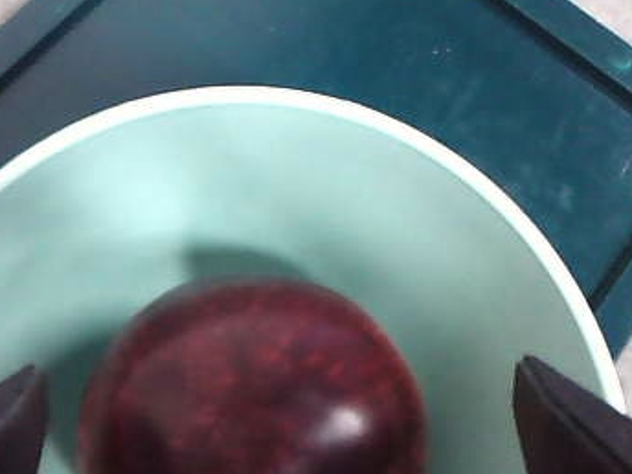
Q: left or right: gripper position relative to the dark teal tray at 417,19 in the image?
A) right B) left
A: B) left
Q: Which way along the image's horizontal axis does the dark teal tray at 417,19 need to go to meet the dark maroon plum? Choose left or right.
A) right B) left
A: B) left
Q: The pale green bowl at 236,175 is the target. Which way does the dark teal tray at 417,19 have to move in the image to reach it, right or left?
A) right B) left
A: B) left
Q: Versus the dark teal tray at 417,19, is the dark maroon plum closer or farther in camera depth?
A) closer B) farther
A: A) closer
Q: If the dark teal tray at 417,19 were slid to the dark maroon plum, which way would it move in the image, down or up?
A) up B) down
A: B) down
Q: Quick one: in the image, is the pale green bowl at 236,175 down or up from the dark maroon plum?
A) up B) down
A: A) up
